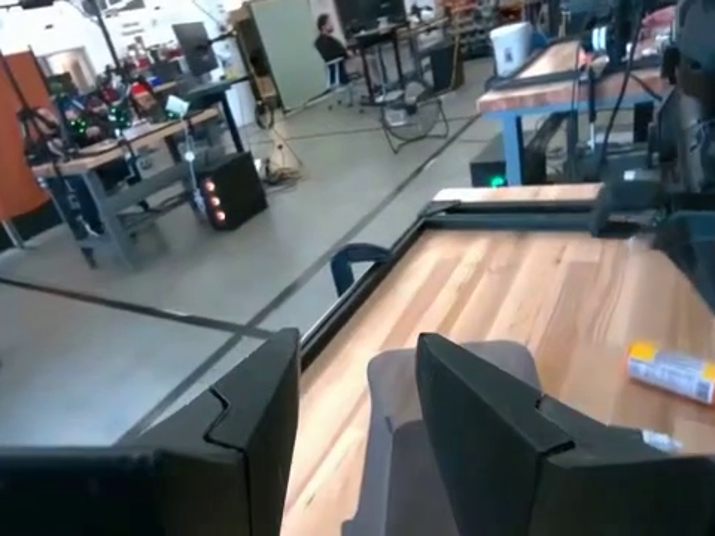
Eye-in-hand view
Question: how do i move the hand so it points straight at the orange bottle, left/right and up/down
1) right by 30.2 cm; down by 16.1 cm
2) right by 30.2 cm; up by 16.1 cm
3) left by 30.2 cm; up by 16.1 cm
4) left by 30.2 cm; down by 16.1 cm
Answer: 1

